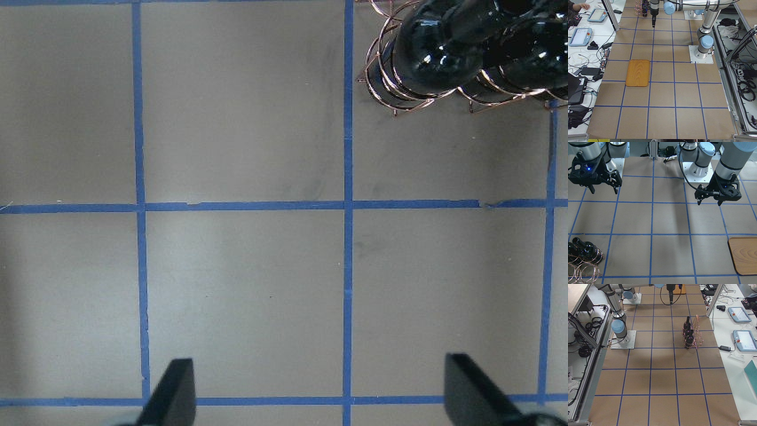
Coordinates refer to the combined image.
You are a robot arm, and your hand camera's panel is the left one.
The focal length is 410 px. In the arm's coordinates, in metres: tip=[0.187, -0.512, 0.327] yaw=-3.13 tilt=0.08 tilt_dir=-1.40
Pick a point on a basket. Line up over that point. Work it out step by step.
Basket: pixel (391, 88)
Where the gripper would land: (300, 257)
Error right in the image ~ 0.086 m
Error up in the image ~ 0.170 m
Image right, in the arm's axes = (cos(yaw), sin(yaw)) = (cos(-3.13), sin(-3.13)) = (-1.000, -0.012)
Image up, in the arm's axes = (-sin(yaw), cos(yaw)) = (0.012, -1.000)
Move = error right * image right + error up * image up = 0.086 * (-1.000, -0.012) + 0.170 * (0.012, -1.000) = (-0.084, -0.171) m
New position = tip + move = (0.187, -0.512) + (-0.084, -0.171) = (0.103, -0.683) m
Length of the move = sqrt((-0.084)**2 + (-0.171)**2) = 0.191 m
Lined up before moving (within 0.02 m)? 0.191 >= 0.02, so no
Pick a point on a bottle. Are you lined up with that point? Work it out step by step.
Bottle: pixel (444, 45)
Where the gripper would land: (300, 257)
Error right in the image ~ 0.101 m
Error up in the image ~ 0.174 m
Image right, in the arm's axes = (cos(yaw), sin(yaw)) = (cos(-3.13), sin(-3.13)) = (-1.000, -0.012)
Image up, in the arm's axes = (-sin(yaw), cos(yaw)) = (0.012, -1.000)
Move = error right * image right + error up * image up = 0.101 * (-1.000, -0.012) + 0.174 * (0.012, -1.000) = (-0.099, -0.175) m
New position = tip + move = (0.187, -0.512) + (-0.099, -0.175) = (0.088, -0.687) m
Length of the move = sqrt((-0.099)**2 + (-0.175)**2) = 0.201 m
Lined up (within 0.02 m)? 0.201 >= 0.02, so no
